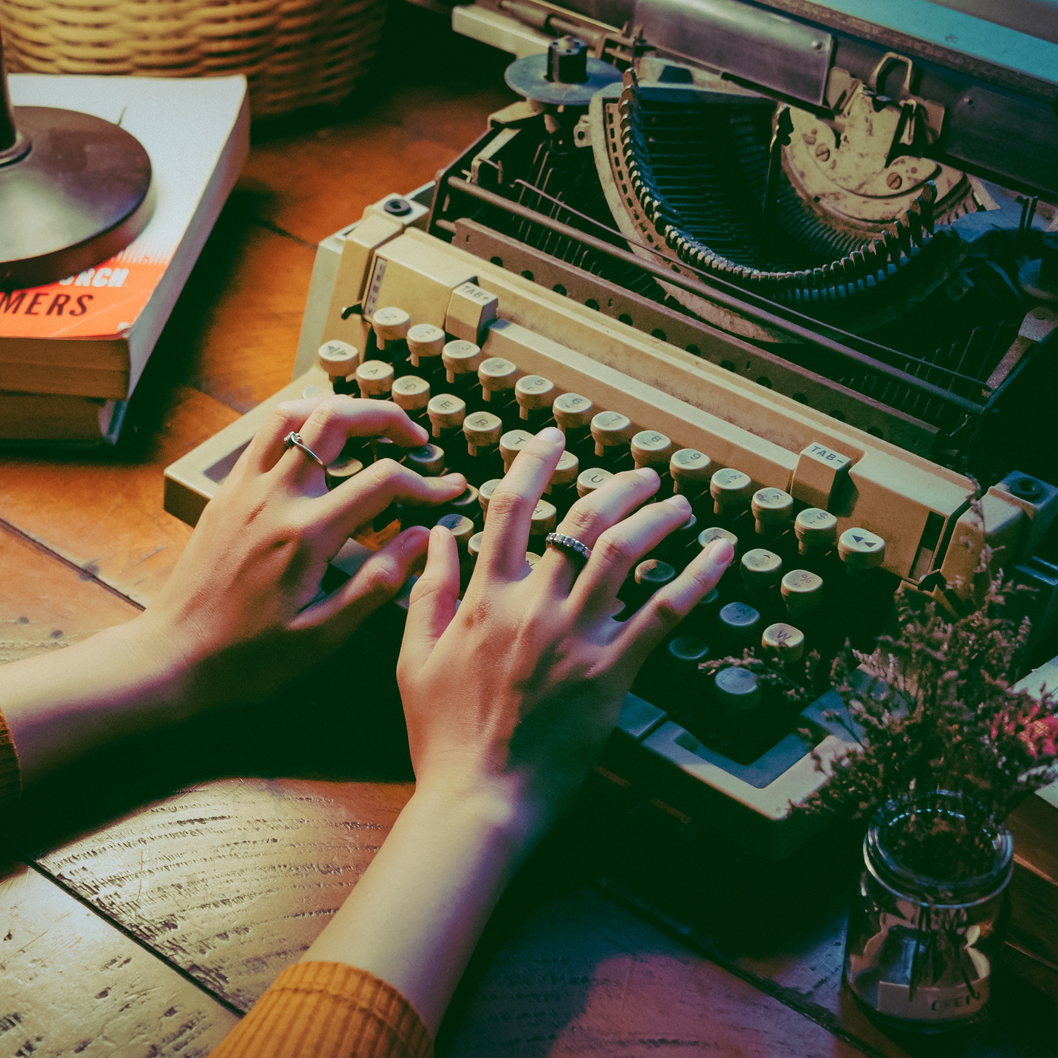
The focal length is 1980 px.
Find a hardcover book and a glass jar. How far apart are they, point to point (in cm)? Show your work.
Hardcover book: at (68, 309), depth ≈ 98.6 cm
Glass jar: at (928, 912), depth ≈ 70.9 cm
Difference in the image plane ≈ 44.6 cm
Depth difference = 98.6 − 70.9 = 27.7 cm
Total distance = √(difference in the image plane² + depth difference²) = √(44.6² + 27.7²) = 52.5 cm
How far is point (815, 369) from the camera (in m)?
0.896
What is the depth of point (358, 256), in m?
0.980
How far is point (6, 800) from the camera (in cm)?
79.8
